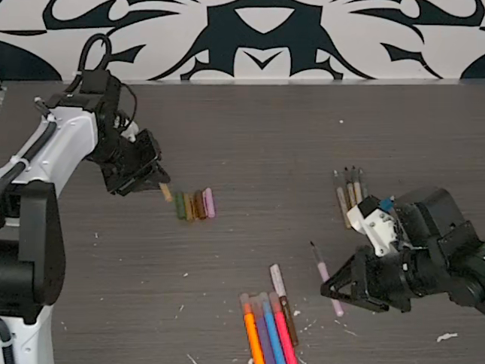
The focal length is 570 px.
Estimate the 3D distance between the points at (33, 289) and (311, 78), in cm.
84.9
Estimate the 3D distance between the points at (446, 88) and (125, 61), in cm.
71.0
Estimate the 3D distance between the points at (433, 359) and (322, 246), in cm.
24.2
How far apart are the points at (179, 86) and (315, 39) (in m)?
0.319
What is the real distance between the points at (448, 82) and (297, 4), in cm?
40.0
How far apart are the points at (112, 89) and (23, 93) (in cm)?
46.9
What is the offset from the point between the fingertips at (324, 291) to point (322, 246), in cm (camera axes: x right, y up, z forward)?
2.7, 2.5, 19.6
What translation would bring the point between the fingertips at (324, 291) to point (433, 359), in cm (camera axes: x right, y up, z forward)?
17.7, -12.5, 8.0
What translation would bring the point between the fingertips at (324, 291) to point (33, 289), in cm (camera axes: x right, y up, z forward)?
-31.7, 6.2, -23.0
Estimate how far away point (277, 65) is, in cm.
124.0
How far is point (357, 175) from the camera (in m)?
1.070
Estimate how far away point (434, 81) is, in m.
1.270
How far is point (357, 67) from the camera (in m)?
1.256
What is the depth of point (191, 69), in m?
1.250
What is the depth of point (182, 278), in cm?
95.2
